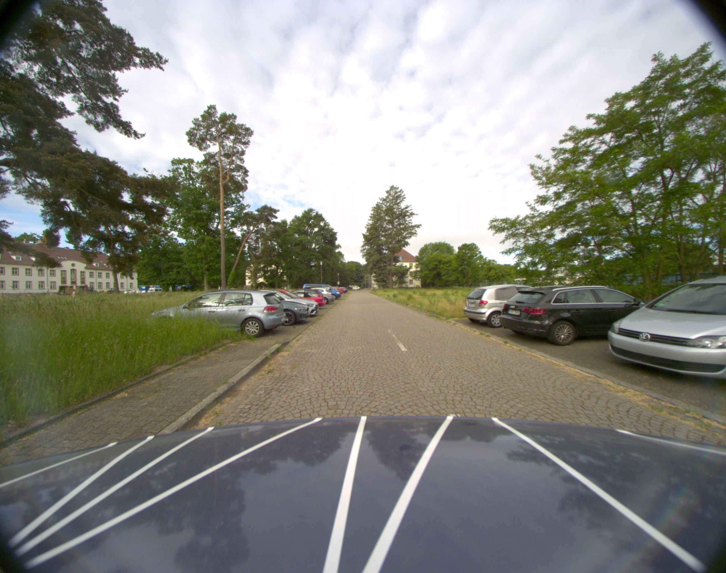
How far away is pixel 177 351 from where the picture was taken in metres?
5.19

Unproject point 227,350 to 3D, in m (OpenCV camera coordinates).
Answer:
(-3.39, 1.53, 6.32)

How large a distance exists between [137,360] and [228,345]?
217 cm

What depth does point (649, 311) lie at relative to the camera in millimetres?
4892

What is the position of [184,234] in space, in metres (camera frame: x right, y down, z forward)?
(-34.74, -10.54, 49.23)

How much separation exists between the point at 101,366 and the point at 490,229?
14.2 m

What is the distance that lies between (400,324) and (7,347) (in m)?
9.53

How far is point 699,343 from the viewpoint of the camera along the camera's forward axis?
12.0 feet

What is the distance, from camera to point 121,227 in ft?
26.2

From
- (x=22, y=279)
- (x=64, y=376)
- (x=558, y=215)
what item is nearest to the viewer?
(x=64, y=376)

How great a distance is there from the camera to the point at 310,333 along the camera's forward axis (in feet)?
31.2

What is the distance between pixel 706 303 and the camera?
4.96 meters

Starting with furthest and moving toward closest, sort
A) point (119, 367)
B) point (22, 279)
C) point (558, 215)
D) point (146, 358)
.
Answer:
1. point (22, 279)
2. point (558, 215)
3. point (146, 358)
4. point (119, 367)

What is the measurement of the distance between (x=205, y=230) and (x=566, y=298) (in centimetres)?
5851

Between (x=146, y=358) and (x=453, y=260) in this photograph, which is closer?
(x=146, y=358)

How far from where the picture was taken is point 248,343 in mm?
7468

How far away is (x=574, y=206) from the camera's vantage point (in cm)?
1078

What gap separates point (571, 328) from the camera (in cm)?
609

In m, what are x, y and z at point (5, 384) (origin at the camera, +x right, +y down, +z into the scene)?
(-4.09, 1.08, 2.91)

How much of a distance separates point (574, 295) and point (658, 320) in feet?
6.46

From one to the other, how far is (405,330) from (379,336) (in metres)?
1.33

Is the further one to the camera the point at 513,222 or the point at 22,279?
the point at 22,279

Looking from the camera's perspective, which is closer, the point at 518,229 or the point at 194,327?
the point at 194,327
